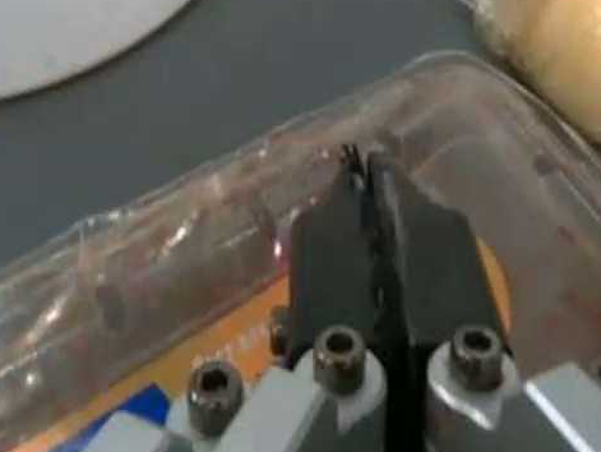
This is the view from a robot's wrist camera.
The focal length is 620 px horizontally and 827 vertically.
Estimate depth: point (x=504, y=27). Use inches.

about 7.6 in

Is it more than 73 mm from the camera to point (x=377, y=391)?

yep

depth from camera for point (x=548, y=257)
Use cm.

about 16.3 cm

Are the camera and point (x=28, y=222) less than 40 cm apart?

yep

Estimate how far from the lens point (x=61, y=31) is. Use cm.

about 18.1 cm

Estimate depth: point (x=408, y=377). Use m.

about 0.098 m

